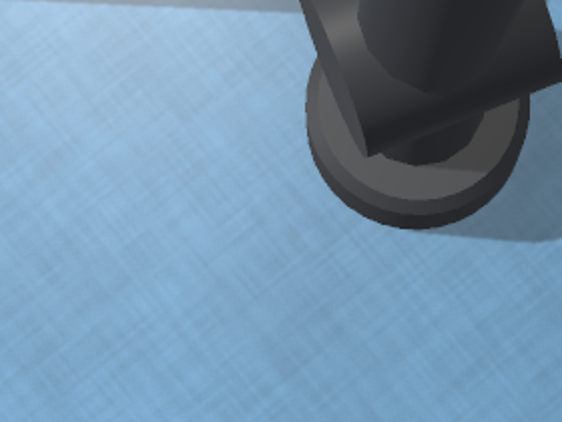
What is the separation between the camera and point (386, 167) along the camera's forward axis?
2.558 feet

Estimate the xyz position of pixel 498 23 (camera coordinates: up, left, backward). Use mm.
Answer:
(46, -53, -602)

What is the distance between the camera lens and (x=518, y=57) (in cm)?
67.7

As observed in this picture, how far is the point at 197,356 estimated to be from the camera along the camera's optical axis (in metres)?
0.805

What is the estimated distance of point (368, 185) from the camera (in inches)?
30.66

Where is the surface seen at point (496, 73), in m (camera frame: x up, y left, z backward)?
(0.038, -0.059, -0.678)

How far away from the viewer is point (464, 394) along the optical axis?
0.801 meters

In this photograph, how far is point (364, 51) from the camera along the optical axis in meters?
0.669

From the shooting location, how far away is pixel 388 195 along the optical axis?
77.8 cm

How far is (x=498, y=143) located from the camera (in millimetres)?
780

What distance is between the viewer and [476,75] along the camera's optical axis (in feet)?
2.201

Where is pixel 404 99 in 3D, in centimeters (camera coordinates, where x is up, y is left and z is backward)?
(3.1, -3.4, -67.5)
